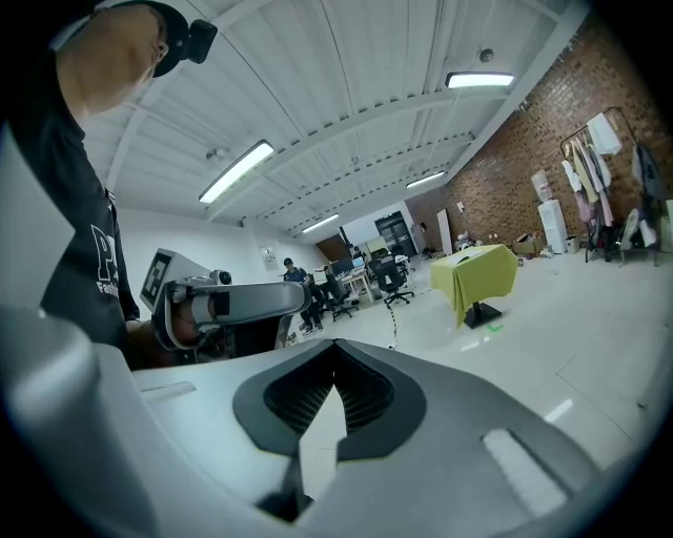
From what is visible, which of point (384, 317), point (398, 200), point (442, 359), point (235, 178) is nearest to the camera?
point (442, 359)

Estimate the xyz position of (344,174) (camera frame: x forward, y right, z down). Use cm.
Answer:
(320.0, 15.6, -192.1)

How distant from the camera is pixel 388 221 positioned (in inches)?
245.42

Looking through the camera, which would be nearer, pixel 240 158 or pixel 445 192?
pixel 240 158

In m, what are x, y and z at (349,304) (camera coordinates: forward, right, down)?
(4.401, 0.351, 1.145)

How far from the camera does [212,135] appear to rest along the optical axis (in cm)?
120.5

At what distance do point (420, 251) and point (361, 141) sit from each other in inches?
209.39

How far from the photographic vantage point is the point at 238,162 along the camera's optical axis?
137.3 centimetres

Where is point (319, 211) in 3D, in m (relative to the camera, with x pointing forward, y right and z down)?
(4.752, -0.552, -1.593)

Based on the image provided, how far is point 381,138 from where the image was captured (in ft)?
7.601

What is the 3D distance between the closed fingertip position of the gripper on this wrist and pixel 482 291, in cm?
177.8

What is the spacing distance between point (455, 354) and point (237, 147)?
329.0 cm

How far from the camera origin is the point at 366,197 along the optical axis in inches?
191.33

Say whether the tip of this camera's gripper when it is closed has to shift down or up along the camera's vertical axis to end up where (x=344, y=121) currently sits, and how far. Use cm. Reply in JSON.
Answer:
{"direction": "up", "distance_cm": 196.1}

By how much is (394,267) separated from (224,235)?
10.910 ft

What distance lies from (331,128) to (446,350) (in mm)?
2926

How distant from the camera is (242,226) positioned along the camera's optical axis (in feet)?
11.010

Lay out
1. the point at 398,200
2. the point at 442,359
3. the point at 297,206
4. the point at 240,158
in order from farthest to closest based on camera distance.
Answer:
the point at 398,200
the point at 297,206
the point at 240,158
the point at 442,359

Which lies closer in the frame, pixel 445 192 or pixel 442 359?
pixel 442 359

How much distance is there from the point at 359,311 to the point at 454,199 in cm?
486.0

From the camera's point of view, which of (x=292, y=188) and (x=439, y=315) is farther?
(x=292, y=188)

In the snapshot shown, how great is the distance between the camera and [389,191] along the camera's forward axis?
4.781 m

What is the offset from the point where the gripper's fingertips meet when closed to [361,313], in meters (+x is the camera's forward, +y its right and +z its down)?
(3.209, 0.522, 1.023)

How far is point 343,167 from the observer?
2927mm

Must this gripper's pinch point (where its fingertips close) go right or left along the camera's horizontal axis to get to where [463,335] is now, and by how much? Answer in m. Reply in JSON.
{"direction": "right", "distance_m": 1.305}

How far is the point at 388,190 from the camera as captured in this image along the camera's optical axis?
4.739 metres

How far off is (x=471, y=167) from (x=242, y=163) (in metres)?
5.056
